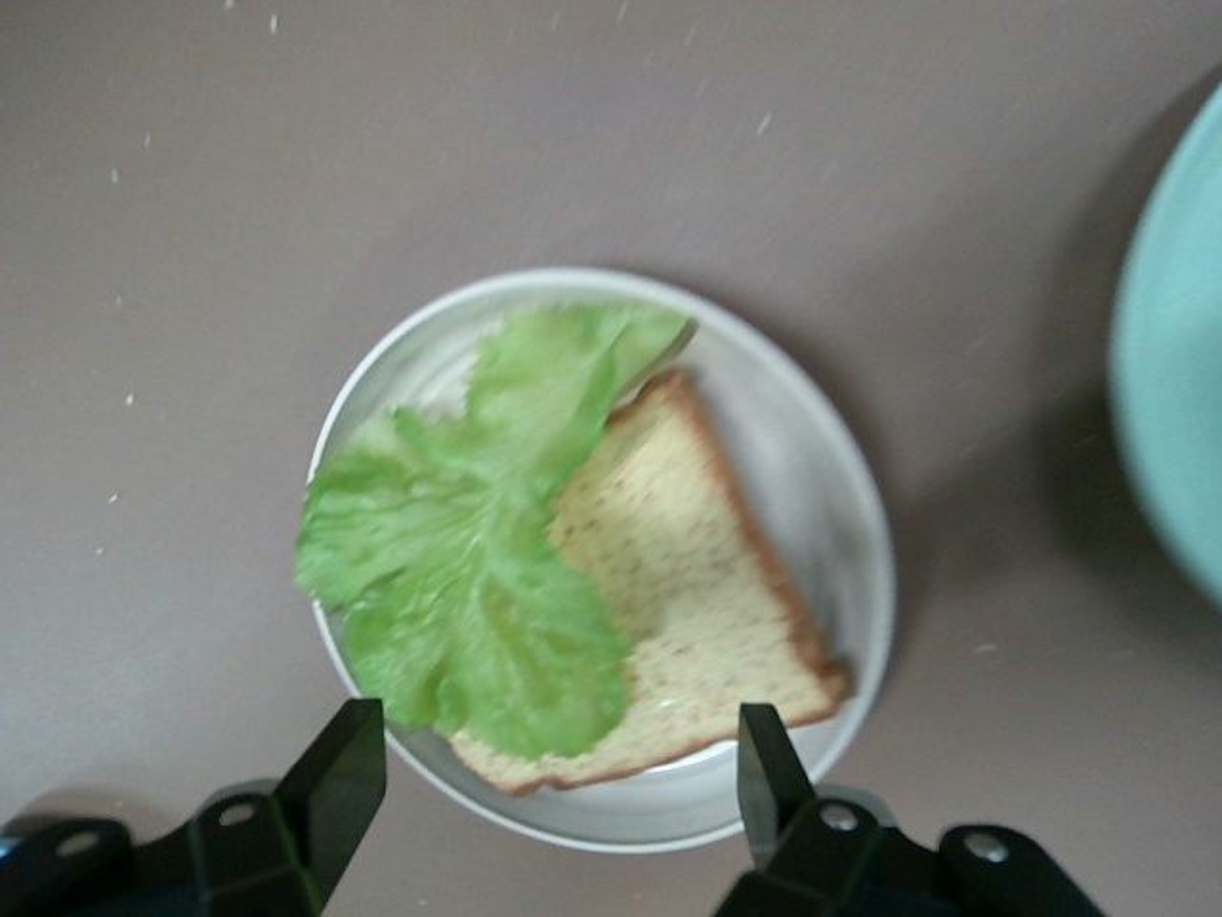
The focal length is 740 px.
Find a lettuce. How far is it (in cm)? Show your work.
Position in the image: (478, 631)
Edges: (443, 732), (512, 313)
Size in pixels = √((512 - 443)² + (732 - 313)²) = 425 px
Physical size ≈ 14.4 cm
Depth = focal length · physical size / size in pixels = 740 · 14.4 / 425 = 25.1 cm
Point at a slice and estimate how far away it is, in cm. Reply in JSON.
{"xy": [655, 520], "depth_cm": 22.9}
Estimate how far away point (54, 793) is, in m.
0.379
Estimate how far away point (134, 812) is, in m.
0.365
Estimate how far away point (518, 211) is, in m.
0.245
